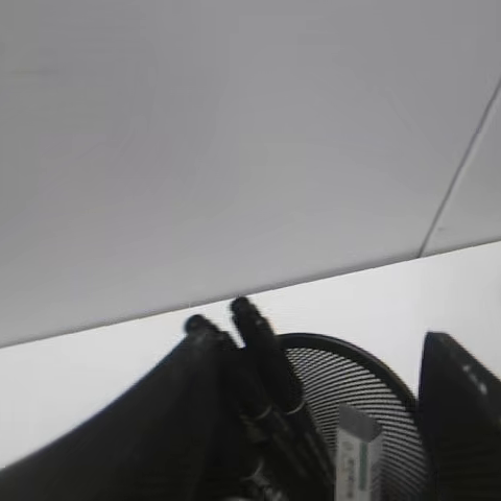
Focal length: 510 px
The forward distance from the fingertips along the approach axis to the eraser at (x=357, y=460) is 0.03 m.
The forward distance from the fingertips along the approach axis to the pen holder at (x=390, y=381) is 0.06 m.
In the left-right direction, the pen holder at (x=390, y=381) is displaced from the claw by 0.03 m right.
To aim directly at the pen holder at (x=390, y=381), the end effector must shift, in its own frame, down.
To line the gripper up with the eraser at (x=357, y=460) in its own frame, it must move 0.06 m down.
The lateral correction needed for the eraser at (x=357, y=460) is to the right.
